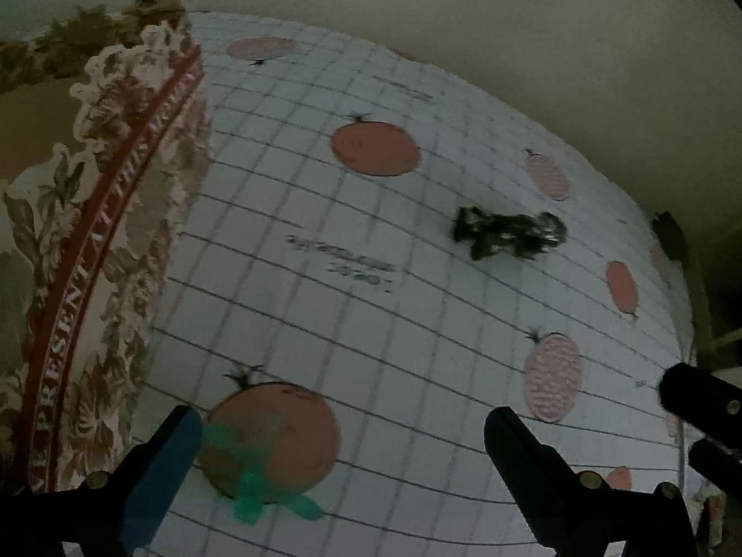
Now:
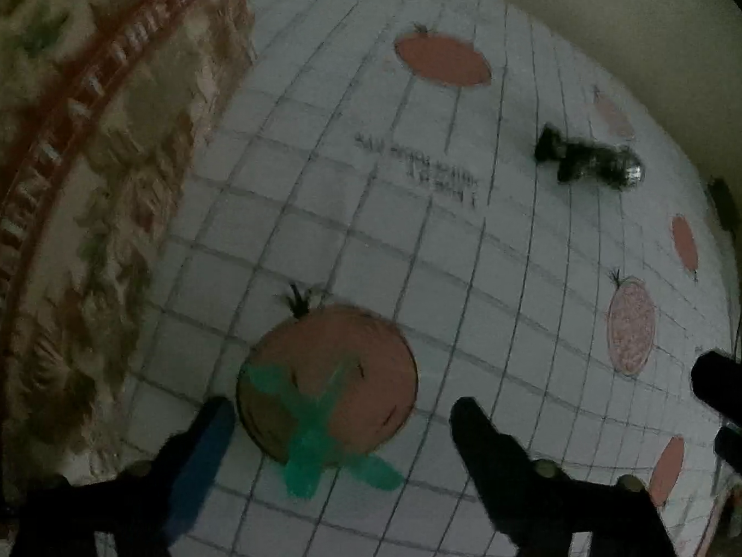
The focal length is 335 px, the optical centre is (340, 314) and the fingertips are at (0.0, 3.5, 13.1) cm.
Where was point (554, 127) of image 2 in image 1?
[472, 206]
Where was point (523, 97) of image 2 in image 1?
[449, 177]
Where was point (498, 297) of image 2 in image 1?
[410, 366]
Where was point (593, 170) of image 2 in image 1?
[508, 242]
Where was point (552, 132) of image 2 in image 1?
[467, 212]
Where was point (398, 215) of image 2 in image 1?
[321, 306]
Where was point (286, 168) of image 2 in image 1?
[232, 267]
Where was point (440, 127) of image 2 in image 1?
[363, 221]
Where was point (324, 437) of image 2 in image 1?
[263, 480]
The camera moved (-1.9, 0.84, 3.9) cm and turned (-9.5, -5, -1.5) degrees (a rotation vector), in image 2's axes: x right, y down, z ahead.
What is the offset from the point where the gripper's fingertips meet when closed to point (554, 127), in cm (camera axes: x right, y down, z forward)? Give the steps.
Same point in image 1: (472, 206)
Lens distortion: too large to triangulate
Estimated depth ≈ 17.1 cm
Right of the camera ≈ 15.0 cm
Down from the camera ≈ -13.1 cm
From the fingertips = (right, down, depth) - fingertips = (15.0, -13.1, 17.1) - (0.0, 3.5, 13.1) = (15.0, -16.6, 4.0) cm
Between the fingers? no
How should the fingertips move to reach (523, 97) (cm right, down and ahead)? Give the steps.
Same point in image 1: (449, 177)
Lens distortion: too large to triangulate
Estimated depth ≈ 17.1 cm
Right of the camera ≈ 12.8 cm
Down from the camera ≈ -15.1 cm
From the fingertips = (right, down, depth) - fingertips = (12.8, -15.1, 17.1) - (0.0, 3.5, 13.1) = (12.8, -18.6, 4.0) cm
Between the fingers? no
